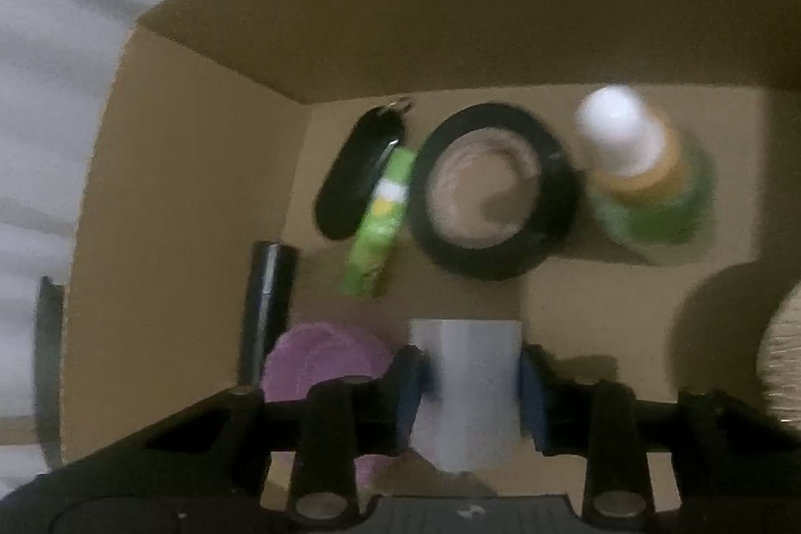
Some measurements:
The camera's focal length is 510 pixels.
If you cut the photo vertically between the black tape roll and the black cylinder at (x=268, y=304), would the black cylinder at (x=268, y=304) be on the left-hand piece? yes
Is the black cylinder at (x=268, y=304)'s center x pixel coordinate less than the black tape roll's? yes
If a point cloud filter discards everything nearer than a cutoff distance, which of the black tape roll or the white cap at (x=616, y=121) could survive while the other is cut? the black tape roll
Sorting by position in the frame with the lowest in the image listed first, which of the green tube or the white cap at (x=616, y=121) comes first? the green tube
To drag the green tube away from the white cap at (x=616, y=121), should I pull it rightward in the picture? no
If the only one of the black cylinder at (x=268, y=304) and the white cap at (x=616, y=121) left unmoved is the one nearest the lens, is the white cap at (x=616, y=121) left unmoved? yes
